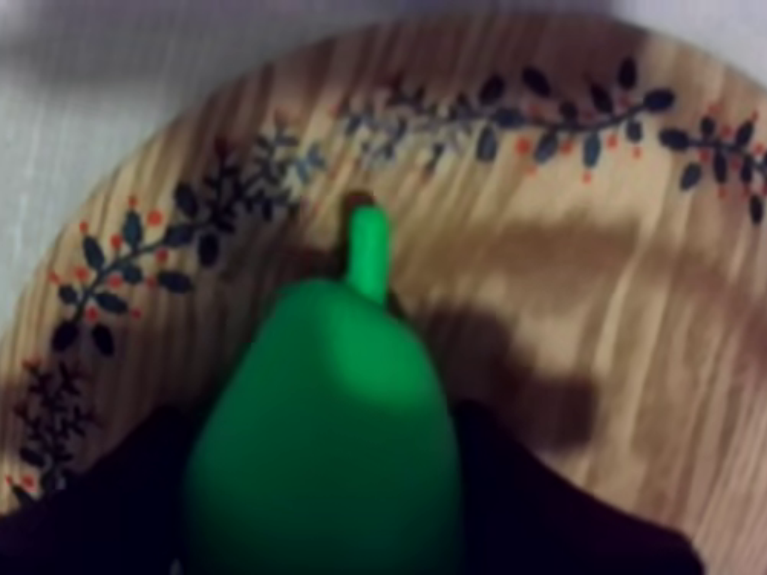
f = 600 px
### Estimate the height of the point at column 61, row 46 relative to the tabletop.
Approx. 0.0 inches

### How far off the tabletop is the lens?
Approx. 5.3 inches

